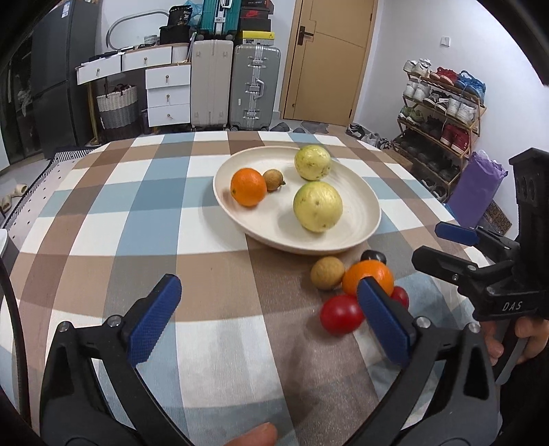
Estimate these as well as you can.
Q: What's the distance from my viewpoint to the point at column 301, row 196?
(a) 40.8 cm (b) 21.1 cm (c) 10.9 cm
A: b
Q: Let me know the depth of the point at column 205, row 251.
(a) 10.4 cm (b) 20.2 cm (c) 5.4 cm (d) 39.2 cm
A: b
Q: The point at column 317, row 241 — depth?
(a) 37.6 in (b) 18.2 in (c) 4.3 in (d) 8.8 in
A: d
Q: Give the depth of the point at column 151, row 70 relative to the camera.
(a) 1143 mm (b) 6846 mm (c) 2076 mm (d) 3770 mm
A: a
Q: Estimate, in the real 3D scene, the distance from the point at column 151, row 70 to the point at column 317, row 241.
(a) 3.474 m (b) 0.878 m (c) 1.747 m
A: c
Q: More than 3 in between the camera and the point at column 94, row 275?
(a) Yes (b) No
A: a
